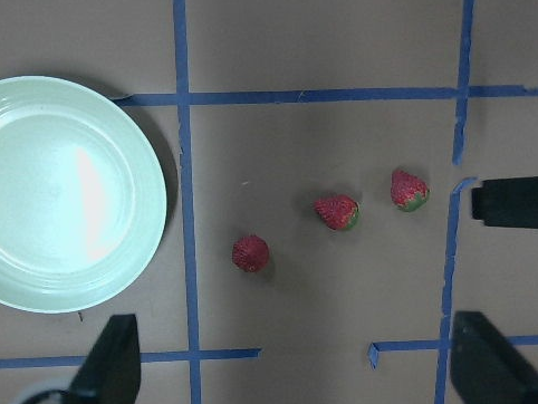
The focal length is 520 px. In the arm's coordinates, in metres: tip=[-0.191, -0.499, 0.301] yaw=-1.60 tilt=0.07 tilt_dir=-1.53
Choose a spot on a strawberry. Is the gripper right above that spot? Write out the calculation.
Strawberry: pixel (338, 211)
Spot straight below the gripper: (253, 174)
Offset right in the image: about 0.070 m
Offset up in the image: about -0.029 m
Image right, in the arm's axes = (cos(yaw), sin(yaw)) = (cos(-1.60), sin(-1.60)) = (-0.029, -1.000)
Image up, in the arm's axes = (-sin(yaw), cos(yaw)) = (1.000, -0.029)
Move = offset right * image right + offset up * image up = 0.070 * (-0.029, -1.000) + (-0.029) * (1.000, -0.029) = (-0.031, -0.069) m
Target = tip + move = (-0.191, -0.499) + (-0.031, -0.069) = (-0.222, -0.568) m
Length of the move = sqrt((-0.031)^2 + (-0.069)^2) = 0.076 m
Lined up (within 0.02 m)? 0.076 >= 0.02, so no
